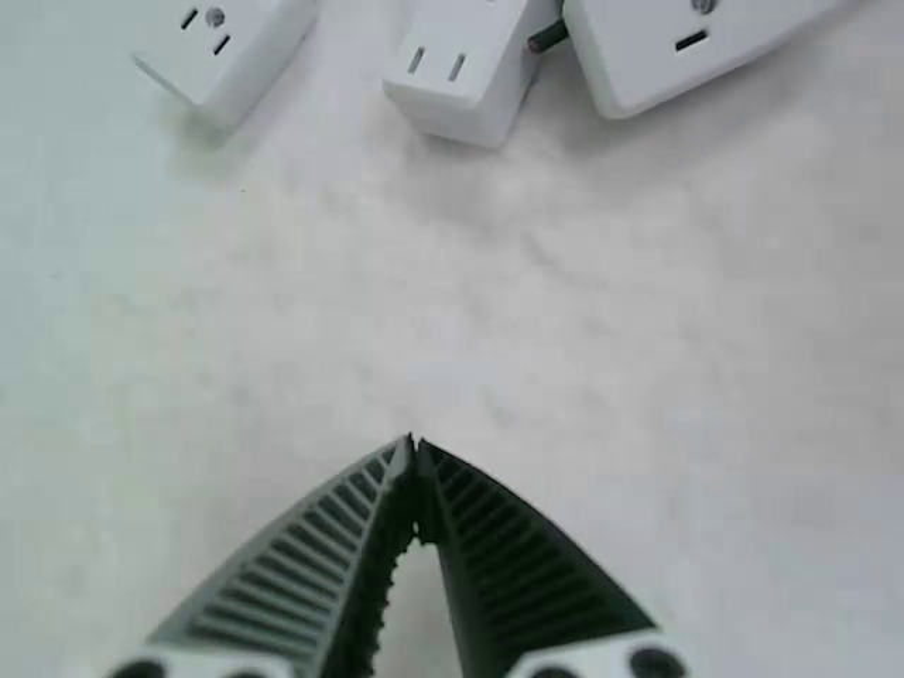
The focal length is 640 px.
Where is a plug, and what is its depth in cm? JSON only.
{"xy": [462, 67], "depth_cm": 14.2}
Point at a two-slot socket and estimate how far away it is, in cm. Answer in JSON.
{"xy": [215, 21], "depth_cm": 18.2}
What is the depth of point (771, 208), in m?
0.127
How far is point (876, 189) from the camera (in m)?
0.119
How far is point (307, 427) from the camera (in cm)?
16.7
